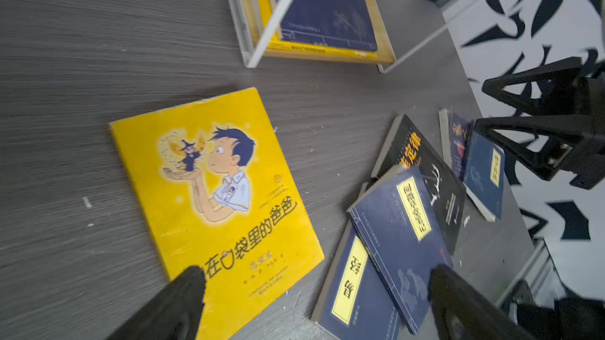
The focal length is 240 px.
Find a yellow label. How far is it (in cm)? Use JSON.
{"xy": [346, 297], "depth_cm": 29.7}
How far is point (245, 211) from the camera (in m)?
0.257
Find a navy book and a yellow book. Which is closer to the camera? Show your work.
Navy book: at (391, 216), depth ≈ 35.7 cm
Yellow book: at (202, 154), depth ≈ 24.9 cm
Depths: 24.9 < 35.7
Answer: yellow book
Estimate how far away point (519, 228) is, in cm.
62.6
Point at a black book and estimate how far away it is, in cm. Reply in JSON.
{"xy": [408, 149], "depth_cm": 43.9}
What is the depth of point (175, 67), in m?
0.275
